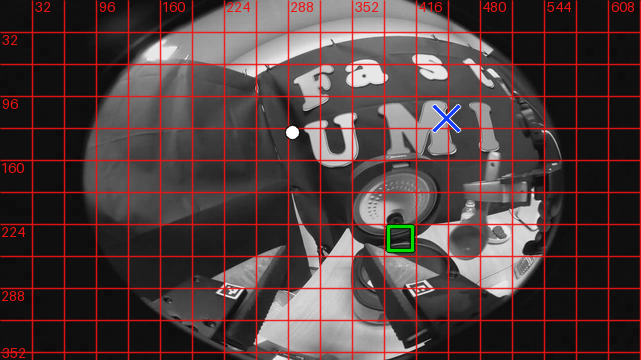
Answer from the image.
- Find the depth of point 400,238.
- around 36.9 cm
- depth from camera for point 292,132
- around 97.5 cm
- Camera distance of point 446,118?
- around 51.8 cm
